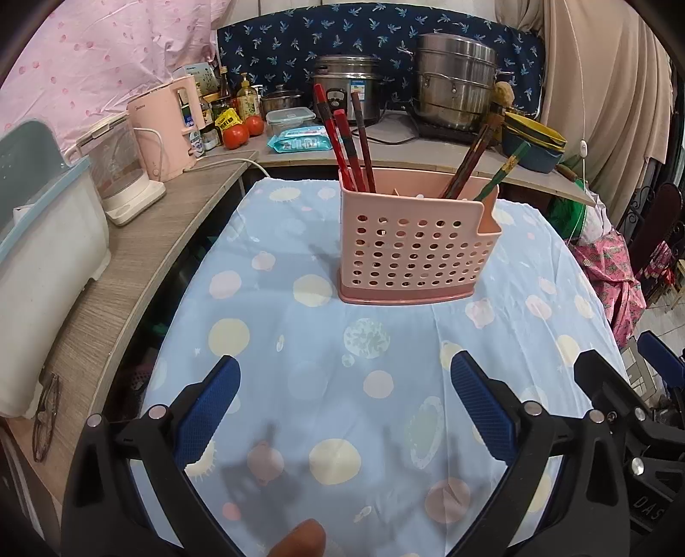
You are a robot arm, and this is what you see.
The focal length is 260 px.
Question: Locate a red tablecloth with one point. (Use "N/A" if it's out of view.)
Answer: N/A

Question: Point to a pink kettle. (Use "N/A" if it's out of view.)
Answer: (165, 129)

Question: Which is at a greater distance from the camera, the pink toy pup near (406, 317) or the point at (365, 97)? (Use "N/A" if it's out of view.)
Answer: N/A

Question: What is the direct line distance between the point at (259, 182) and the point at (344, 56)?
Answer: Best guess: 21.0 inches.

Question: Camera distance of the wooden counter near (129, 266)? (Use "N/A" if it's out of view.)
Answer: 12.0 inches, roughly.

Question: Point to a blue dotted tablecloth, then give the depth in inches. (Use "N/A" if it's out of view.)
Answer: (300, 343), 10.9 inches

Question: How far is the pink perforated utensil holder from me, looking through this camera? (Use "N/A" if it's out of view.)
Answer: Roughly 10.2 inches.

